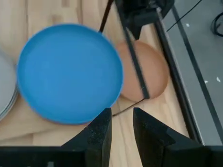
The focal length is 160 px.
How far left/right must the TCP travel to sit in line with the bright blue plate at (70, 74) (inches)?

Just about 3.5in left.

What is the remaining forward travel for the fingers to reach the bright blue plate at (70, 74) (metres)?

Roughly 0.202m.

